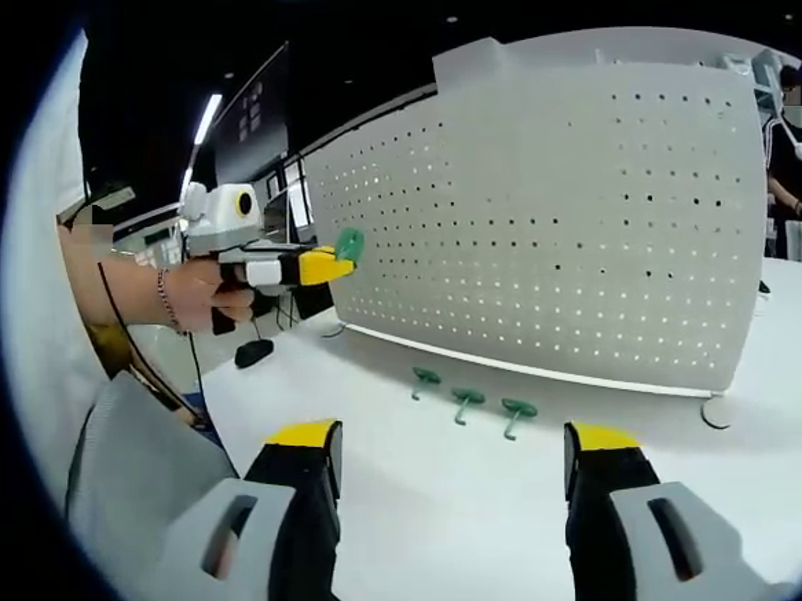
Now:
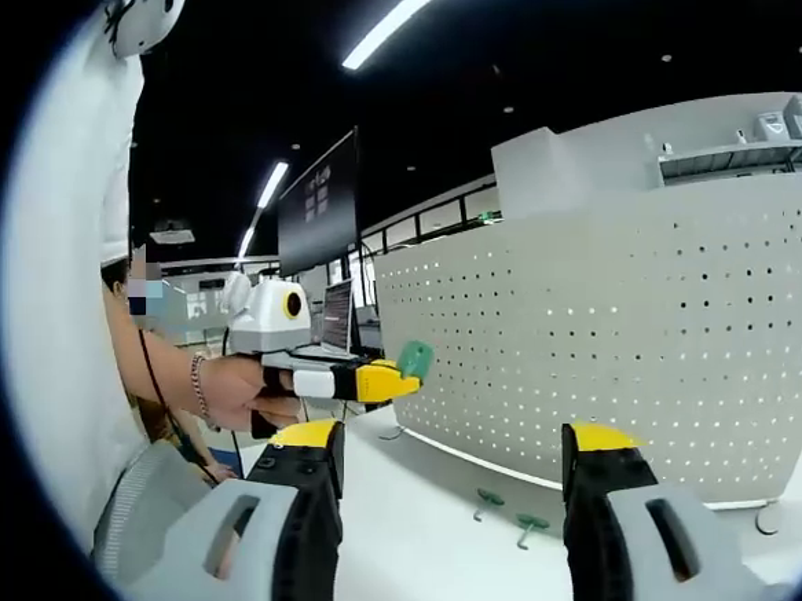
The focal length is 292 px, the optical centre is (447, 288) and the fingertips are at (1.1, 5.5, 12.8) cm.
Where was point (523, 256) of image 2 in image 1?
[458, 142]
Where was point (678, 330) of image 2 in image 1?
[616, 219]
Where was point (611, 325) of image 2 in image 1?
[549, 212]
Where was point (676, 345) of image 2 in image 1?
[616, 235]
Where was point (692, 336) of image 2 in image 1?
[632, 226]
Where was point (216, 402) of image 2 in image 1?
[180, 306]
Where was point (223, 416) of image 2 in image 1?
[188, 318]
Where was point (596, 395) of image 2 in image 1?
[538, 284]
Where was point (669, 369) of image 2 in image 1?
[611, 259]
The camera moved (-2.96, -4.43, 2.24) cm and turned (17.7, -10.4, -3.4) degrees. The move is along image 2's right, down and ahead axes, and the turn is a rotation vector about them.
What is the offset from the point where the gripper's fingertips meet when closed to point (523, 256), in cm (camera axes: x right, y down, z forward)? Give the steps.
In image 1: (458, 142)
Lens distortion: too large to triangulate
Depth ≈ 34.4 cm
Right of the camera ≈ 9.2 cm
Down from the camera ≈ -3.9 cm
Offset = (right, down, depth) − fingertips = (9.2, -3.9, 34.4) − (1.1, 5.5, 12.8) = (8.1, -9.4, 21.6) cm
Between the fingers? no
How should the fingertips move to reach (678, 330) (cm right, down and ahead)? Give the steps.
In image 1: (616, 219)
Lens distortion: too large to triangulate
Depth ≈ 21.9 cm
Right of the camera ≈ 22.8 cm
Down from the camera ≈ 4.2 cm
Offset = (right, down, depth) − fingertips = (22.8, 4.2, 21.9) − (1.1, 5.5, 12.8) = (21.7, -1.3, 9.1) cm
Between the fingers? no
